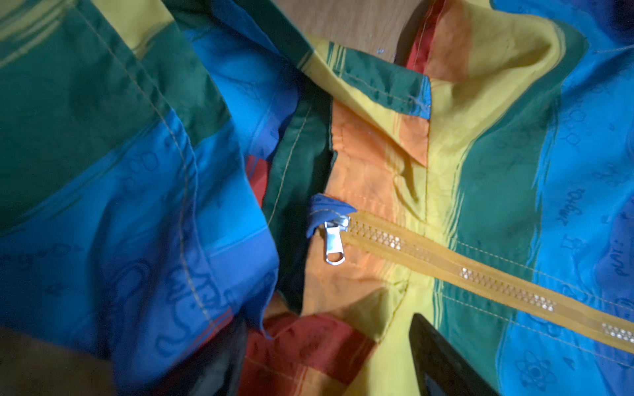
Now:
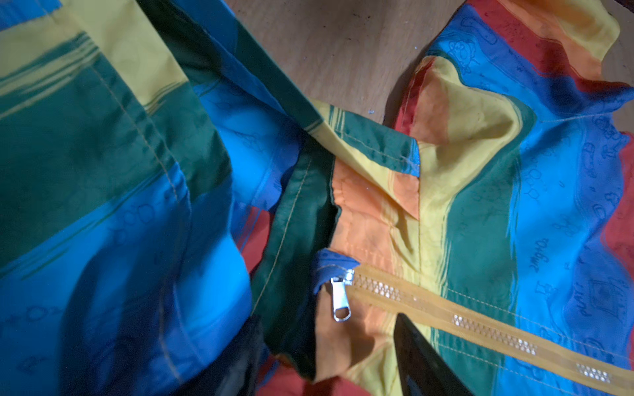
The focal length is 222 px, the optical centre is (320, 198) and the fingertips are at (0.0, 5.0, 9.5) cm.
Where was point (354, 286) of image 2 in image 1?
[350, 233]
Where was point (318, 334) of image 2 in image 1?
[308, 274]
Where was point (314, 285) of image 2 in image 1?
[307, 229]
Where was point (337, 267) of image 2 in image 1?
[330, 212]
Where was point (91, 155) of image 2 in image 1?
[89, 104]
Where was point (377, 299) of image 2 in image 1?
[374, 246]
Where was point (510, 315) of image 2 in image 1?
[527, 270]
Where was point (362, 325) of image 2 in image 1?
[357, 270]
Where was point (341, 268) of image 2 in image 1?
[335, 213]
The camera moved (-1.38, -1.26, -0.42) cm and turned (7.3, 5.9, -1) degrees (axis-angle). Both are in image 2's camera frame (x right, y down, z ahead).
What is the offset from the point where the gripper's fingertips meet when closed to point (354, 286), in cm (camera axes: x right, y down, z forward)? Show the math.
In image 1: (350, 233)
Lens distortion: small
With the camera's turn undone = (350, 233) rotated by (-7.3, -5.9, 1) degrees = (327, 263)
Disparity in x = 327 - 354 = -27 px
Pixels from centre = 327 - 320 = 7 px
Depth = (focal length · move right - pixels from centre · move ahead) / disparity = (222 · (-1.38) - 7 · (-0.42)) / (-27) = (-306.36 - (-2.94)) / (-27) = -303.42 / (-27) = 11.2 cm
Right of the camera ≈ 1.7 cm
Down from the camera ≈ 4.2 cm
From the fingertips = (right, down, depth) - fingertips = (1.7, 4.2, 11.2) - (0.0, 5.0, 9.5) = (1.7, -0.8, 1.7) cm
Between the fingers? no
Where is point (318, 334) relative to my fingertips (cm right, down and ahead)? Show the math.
In image 1: (308, 274)
Lens distortion: small
With the camera's turn undone = (308, 274) rotated by (-7.3, -5.9, 1) degrees = (282, 308)
Disparity in x = 282 - 318 = -36 px
Pixels from centre = 282 - 320 = -38 px
Depth = (focal length · move right - pixels from centre · move ahead) / disparity = (222 · (-1.38) - (-38) · (-0.42)) / (-36) = (-306.36 - 15.96) / (-36) = -322.32 / (-36) = 9.0 cm
Right of the camera ≈ -0.1 cm
Down from the camera ≈ 5.1 cm
From the fingertips = (right, down, depth) - fingertips = (-0.1, 5.1, 9.0) - (0.0, 5.0, 9.5) = (-0.1, 0.1, -0.5) cm
Between the fingers? yes
